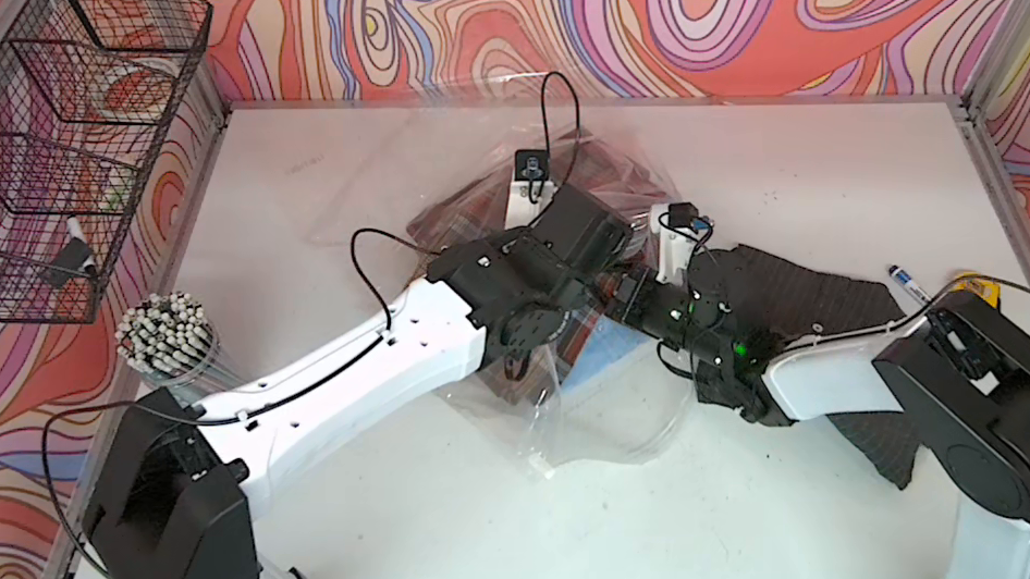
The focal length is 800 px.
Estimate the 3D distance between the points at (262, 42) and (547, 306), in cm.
80.4
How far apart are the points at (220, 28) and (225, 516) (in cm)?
90.0
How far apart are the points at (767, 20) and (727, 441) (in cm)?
60.3
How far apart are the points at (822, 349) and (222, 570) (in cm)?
47.0
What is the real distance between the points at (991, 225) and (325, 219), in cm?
91.4
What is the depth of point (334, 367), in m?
0.484
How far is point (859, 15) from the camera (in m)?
1.164
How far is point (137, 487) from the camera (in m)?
0.438
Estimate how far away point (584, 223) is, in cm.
60.3
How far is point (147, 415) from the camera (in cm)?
43.3
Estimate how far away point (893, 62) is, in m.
1.234
